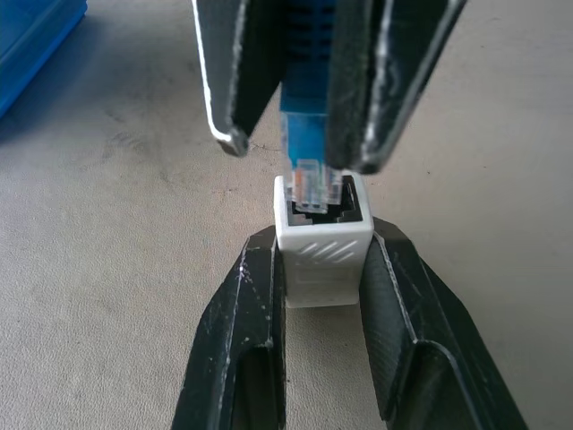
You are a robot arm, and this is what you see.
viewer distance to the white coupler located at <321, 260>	8.5 centimeters
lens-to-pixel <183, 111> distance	14.3 centimeters
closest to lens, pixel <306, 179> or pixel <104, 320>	pixel <306, 179>
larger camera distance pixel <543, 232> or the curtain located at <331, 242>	curtain not visible
